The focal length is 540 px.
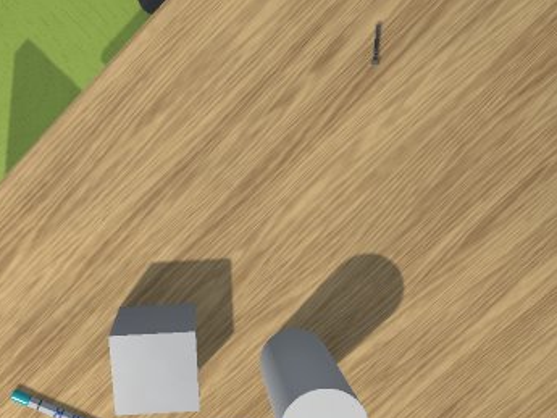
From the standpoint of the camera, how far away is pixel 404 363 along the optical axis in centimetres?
36.4

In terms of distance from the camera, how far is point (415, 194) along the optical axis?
1.136 feet

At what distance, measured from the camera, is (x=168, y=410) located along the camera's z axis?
0.293 meters

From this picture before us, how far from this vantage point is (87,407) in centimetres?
33.4

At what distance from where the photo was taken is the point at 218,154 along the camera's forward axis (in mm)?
322

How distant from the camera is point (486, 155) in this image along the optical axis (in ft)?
1.147

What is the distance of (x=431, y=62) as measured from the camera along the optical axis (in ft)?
1.099

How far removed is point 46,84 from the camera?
1139 millimetres
